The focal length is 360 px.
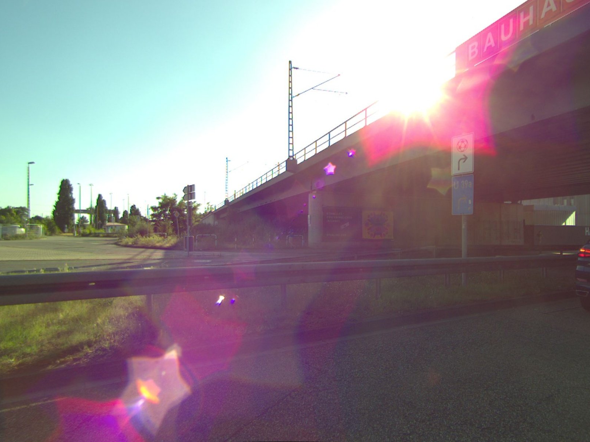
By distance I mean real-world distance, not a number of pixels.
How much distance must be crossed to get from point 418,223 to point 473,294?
2993cm

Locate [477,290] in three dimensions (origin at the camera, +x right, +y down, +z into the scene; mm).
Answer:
(3719, 1352, 7458)

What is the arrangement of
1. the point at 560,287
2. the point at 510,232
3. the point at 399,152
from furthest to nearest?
the point at 510,232
the point at 399,152
the point at 560,287

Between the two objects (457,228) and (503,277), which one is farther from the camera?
(457,228)

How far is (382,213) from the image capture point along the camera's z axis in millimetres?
33611

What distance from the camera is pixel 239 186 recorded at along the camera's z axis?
5779cm

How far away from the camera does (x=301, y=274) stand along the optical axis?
543 cm

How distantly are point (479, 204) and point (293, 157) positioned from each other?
2236 centimetres

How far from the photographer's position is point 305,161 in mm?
27657

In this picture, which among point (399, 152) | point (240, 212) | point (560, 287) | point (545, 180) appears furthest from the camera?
point (240, 212)

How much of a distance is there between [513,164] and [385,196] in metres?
13.4

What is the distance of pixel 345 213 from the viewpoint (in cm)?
3173

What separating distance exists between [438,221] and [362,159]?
1700 cm

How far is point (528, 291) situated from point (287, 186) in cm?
3258

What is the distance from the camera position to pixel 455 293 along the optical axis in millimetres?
6948

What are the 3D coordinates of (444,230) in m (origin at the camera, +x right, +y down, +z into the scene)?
(15.08, 0.94, 37.06)

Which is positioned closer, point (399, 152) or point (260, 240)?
point (399, 152)

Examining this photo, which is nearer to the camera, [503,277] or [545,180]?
[503,277]

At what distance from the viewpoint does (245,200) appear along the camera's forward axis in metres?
61.8

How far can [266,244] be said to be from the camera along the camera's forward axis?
95.0 ft

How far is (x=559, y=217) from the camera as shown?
46977 millimetres

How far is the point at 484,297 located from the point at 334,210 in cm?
2440

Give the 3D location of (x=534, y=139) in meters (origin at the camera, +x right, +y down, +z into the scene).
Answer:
(10.01, -3.30, 15.41)
